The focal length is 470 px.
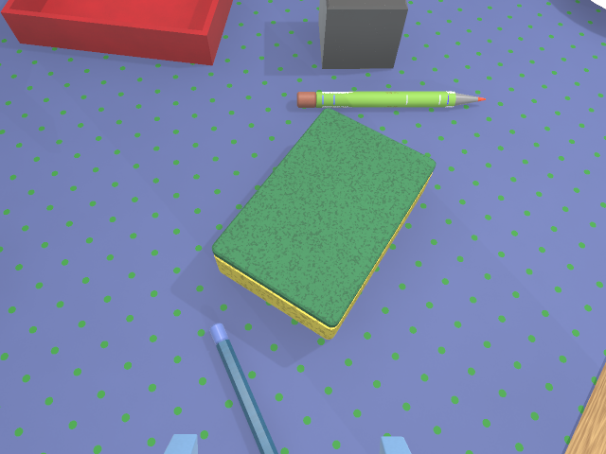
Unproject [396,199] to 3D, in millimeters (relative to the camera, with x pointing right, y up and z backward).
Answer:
(49, 15, -248)

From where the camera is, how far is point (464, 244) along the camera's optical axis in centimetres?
26.9

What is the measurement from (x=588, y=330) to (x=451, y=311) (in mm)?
72

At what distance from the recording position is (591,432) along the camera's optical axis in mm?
984

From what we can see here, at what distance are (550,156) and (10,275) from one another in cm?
32.8

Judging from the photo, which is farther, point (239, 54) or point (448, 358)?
point (239, 54)

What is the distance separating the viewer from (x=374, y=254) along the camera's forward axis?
23.2cm

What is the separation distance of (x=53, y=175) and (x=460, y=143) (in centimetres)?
25.5

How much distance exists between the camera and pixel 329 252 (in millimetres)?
232

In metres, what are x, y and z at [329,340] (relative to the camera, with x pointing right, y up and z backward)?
(0.013, -0.059, -0.241)

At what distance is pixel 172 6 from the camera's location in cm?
35.4

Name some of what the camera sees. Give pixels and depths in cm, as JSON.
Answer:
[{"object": "cube", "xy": [361, 33], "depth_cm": 30.3}, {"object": "pen", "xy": [383, 99], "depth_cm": 30.7}, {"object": "pencil", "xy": [242, 391], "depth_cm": 22.2}, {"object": "sponge", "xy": [324, 220], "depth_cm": 24.1}]

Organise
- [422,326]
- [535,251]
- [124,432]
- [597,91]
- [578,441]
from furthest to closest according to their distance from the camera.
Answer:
[578,441]
[597,91]
[535,251]
[422,326]
[124,432]

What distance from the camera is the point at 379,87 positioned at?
324 mm

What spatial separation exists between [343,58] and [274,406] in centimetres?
22.7

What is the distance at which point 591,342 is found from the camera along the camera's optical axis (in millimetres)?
243

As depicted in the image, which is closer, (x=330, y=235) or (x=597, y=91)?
(x=330, y=235)

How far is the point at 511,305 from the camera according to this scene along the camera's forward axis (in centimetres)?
25.2
